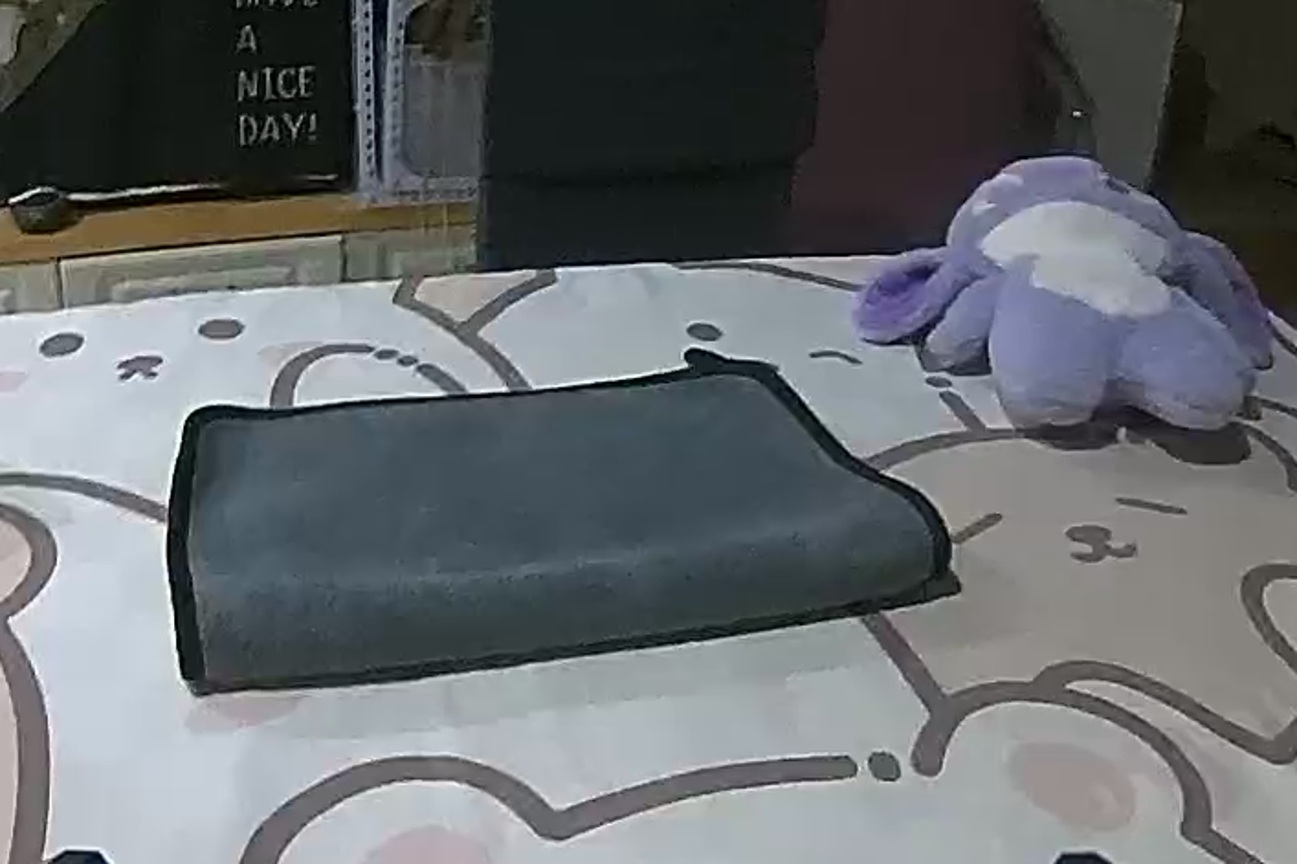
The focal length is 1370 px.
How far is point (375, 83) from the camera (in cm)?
215.6
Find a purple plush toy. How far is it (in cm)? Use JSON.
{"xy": [1066, 279], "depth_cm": 68.5}
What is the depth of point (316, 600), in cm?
48.4
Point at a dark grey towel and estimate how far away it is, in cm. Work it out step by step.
Pixel: (496, 527)
Edge pixels: (168, 557), (883, 477)
Span in the image = sqrt((883 - 168)**2 + (557 - 477)**2) = 719 px
Real span ~ 30.2 cm
Depth = focal length * real span / span in the image = 1370 * 30.2 / 719 = 57.5 cm
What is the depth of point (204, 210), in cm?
223.3
